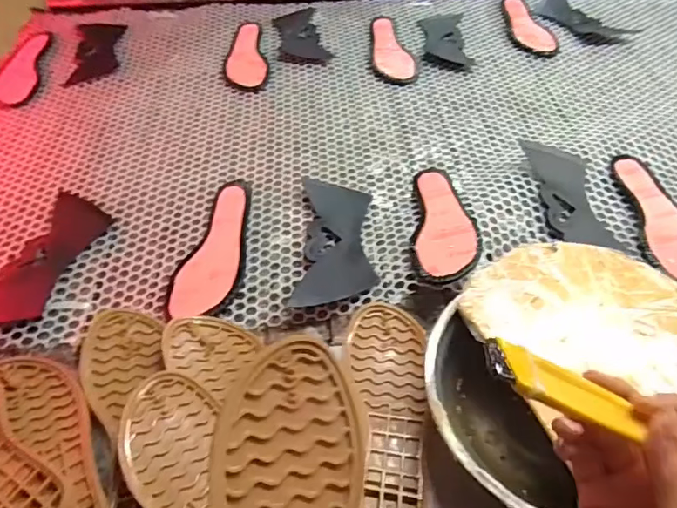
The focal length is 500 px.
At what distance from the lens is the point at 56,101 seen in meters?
0.853

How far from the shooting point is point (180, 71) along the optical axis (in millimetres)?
893

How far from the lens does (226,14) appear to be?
1.019 meters

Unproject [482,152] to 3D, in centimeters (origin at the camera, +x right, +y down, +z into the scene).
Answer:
(21.2, -14.9, 72.9)

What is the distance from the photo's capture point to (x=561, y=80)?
84.6cm

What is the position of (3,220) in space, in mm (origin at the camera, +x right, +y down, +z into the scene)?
(-431, -44, 668)

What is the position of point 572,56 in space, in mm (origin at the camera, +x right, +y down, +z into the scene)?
(427, -361, 894)

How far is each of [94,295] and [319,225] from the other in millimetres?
272

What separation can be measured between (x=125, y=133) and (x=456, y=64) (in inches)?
22.39

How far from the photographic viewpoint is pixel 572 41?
92.6 centimetres

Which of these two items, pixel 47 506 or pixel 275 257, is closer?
pixel 47 506

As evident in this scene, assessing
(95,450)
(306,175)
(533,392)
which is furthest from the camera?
(306,175)

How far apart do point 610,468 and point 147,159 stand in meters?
0.680

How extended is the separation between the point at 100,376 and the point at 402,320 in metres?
0.290

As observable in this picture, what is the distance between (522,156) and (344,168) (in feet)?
0.837

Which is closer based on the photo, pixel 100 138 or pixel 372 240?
pixel 372 240

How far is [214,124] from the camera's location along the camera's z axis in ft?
2.596

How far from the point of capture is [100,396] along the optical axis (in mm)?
464

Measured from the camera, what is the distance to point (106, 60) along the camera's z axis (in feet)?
3.074

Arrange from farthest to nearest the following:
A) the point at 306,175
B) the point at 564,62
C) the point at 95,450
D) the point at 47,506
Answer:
the point at 564,62 > the point at 306,175 > the point at 95,450 > the point at 47,506

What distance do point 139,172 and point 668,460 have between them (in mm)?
689

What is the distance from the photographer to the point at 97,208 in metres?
0.676
